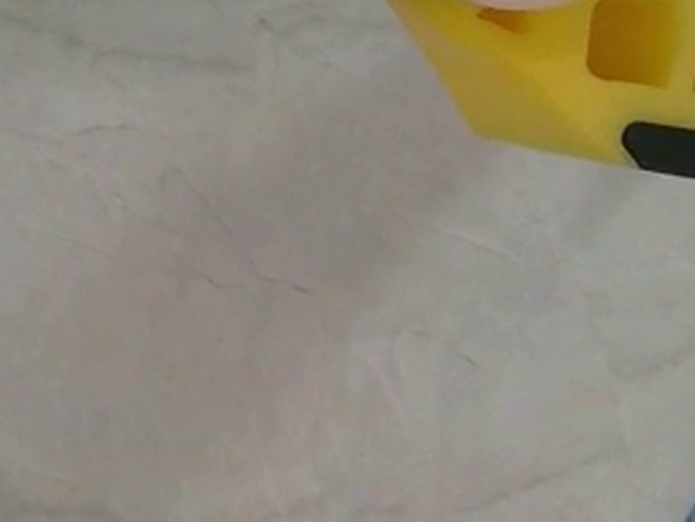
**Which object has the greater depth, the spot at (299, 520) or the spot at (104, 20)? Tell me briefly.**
The spot at (299, 520), it's more distant.

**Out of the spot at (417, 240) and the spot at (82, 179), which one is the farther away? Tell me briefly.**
The spot at (417, 240).

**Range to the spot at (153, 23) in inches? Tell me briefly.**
Roughly 14.3 in from the viewpoint.

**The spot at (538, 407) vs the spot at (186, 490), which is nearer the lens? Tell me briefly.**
That's the spot at (186, 490).

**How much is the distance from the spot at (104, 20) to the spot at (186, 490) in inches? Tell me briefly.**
My estimate is 7.7 in.

